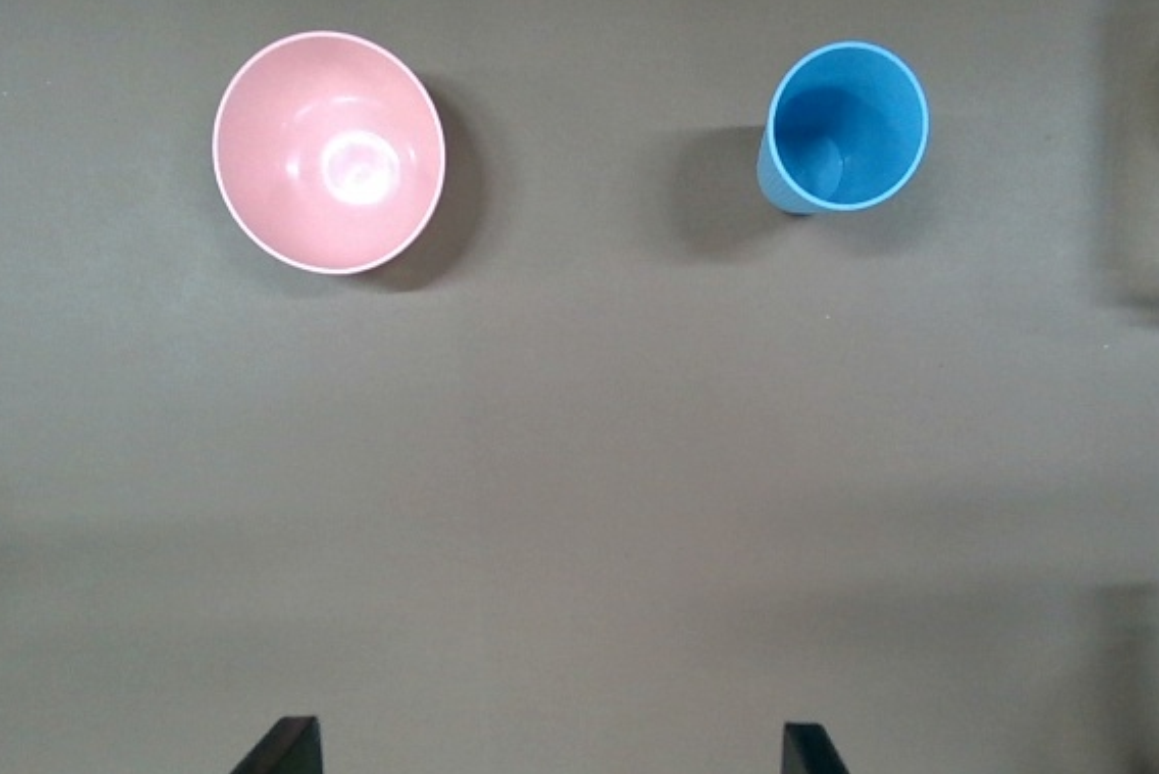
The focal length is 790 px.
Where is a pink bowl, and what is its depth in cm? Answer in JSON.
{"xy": [327, 141], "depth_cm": 49.8}
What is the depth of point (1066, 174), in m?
0.51
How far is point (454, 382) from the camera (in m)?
0.53
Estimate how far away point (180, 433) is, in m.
0.53
